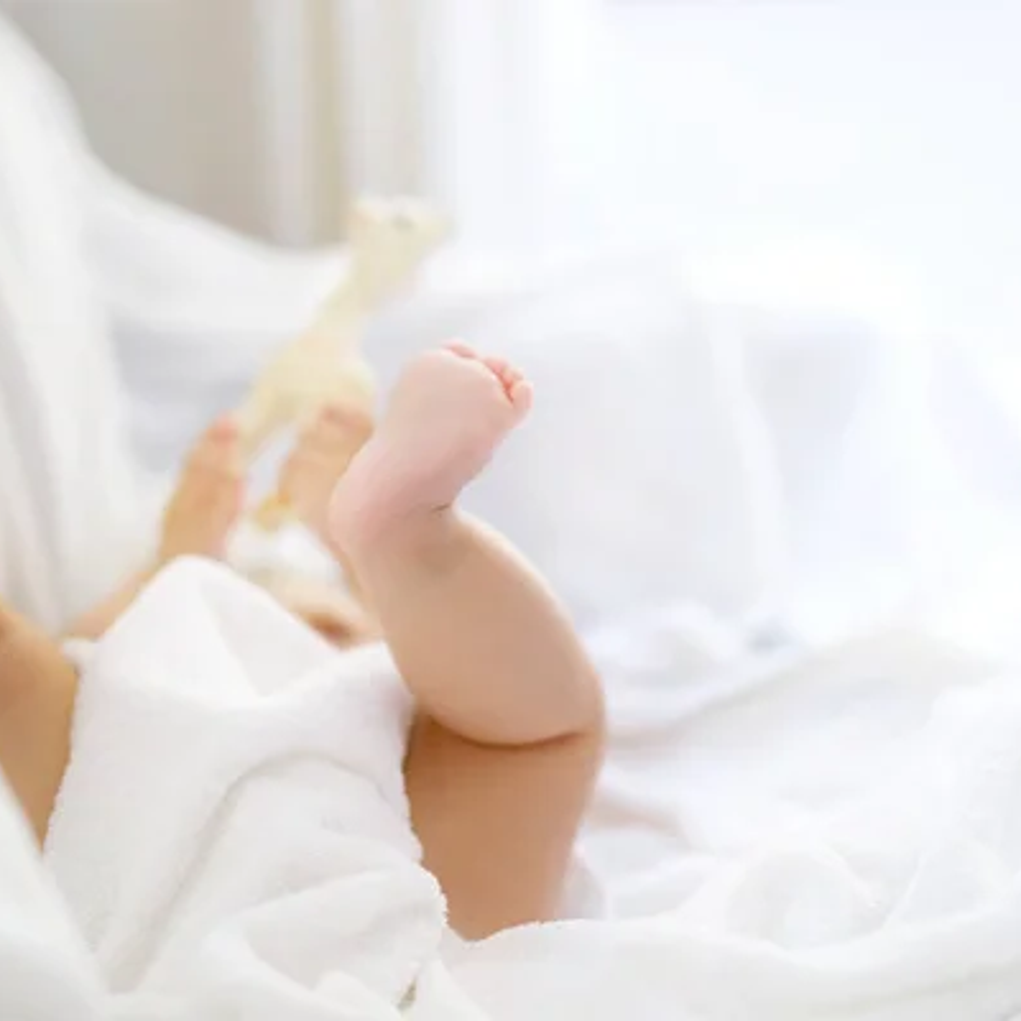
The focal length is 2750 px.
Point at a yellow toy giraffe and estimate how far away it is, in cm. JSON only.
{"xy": [338, 330], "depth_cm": 131.2}
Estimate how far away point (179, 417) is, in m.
1.436
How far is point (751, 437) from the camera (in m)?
1.311
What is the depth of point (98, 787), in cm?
97.6
